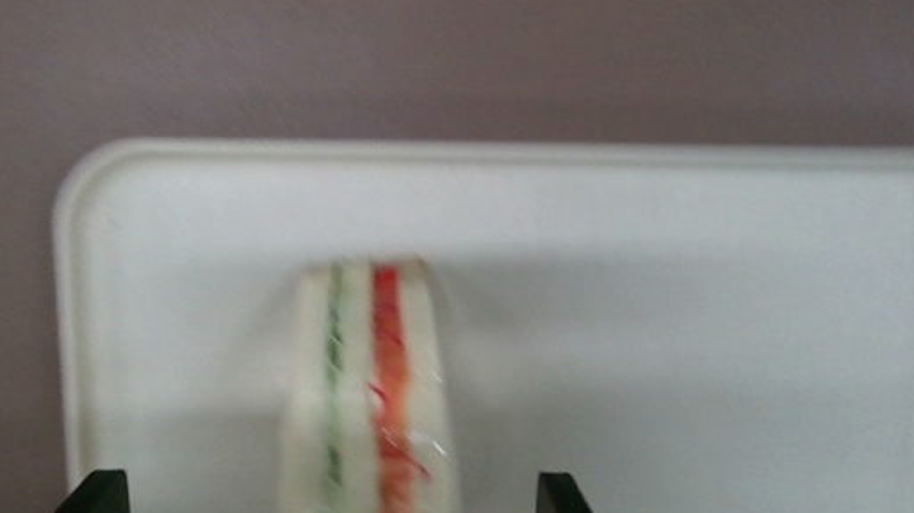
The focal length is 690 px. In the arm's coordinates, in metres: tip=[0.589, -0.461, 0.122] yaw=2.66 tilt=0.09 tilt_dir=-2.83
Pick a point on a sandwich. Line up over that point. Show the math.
Sandwich: at (367, 464)
Spot straight below the gripper: (339, 421)
Error right in the picture ≈ 0.007 m
Error up in the picture ≈ -0.012 m
Picture right, in the arm's axes = (cos(yaw), sin(yaw)) = (cos(2.66), sin(2.66)) = (-0.886, 0.463)
Picture up, in the arm's axes = (-sin(yaw), cos(yaw)) = (-0.463, -0.886)
Move = error right * picture right + error up * picture up = 0.007 * (-0.886, 0.463) + (-0.012) * (-0.463, -0.886) = (-0.001, 0.014) m
Goal = tip + move = (0.589, -0.461) + (-0.001, 0.014) = (0.588, -0.447) m
Length of the move = sqrt((-0.001)^2 + 0.014^2) = 0.014 m
Lined up already (within 0.02 m)? 0.014 < 0.02, so yes
